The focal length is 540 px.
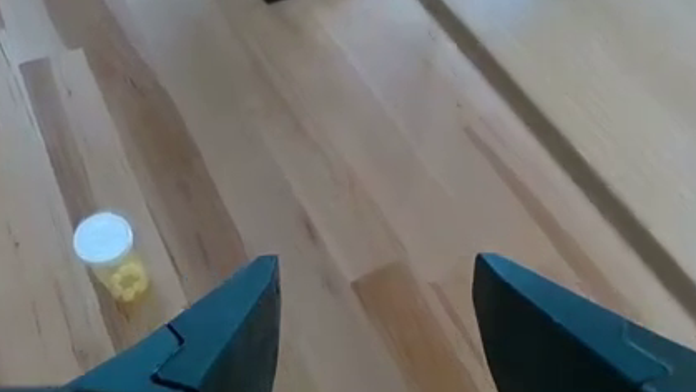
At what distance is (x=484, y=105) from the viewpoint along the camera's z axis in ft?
1.346

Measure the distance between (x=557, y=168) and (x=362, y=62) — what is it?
0.164 meters

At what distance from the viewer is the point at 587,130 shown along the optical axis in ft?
0.694

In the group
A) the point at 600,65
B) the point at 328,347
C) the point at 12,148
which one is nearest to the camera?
the point at 600,65

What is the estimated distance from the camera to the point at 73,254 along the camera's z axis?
0.308 m

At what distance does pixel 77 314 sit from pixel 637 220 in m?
0.275

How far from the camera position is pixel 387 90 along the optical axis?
40.6 centimetres

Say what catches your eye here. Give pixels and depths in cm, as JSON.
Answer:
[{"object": "small yellow bottle", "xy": [112, 254], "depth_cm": 24.9}]

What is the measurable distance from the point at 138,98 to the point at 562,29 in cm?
27.5

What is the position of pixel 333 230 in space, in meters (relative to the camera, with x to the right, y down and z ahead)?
(-0.010, 0.021, 0.339)

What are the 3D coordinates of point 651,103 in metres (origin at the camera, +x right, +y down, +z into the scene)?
(0.126, -0.038, 0.224)

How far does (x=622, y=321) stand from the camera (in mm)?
77

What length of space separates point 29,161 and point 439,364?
0.921 feet

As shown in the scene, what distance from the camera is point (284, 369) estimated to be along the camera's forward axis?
0.293 meters

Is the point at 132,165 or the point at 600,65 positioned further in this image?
the point at 132,165

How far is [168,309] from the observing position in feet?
0.984

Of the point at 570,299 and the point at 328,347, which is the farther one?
the point at 328,347

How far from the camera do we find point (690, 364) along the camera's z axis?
2.55 inches
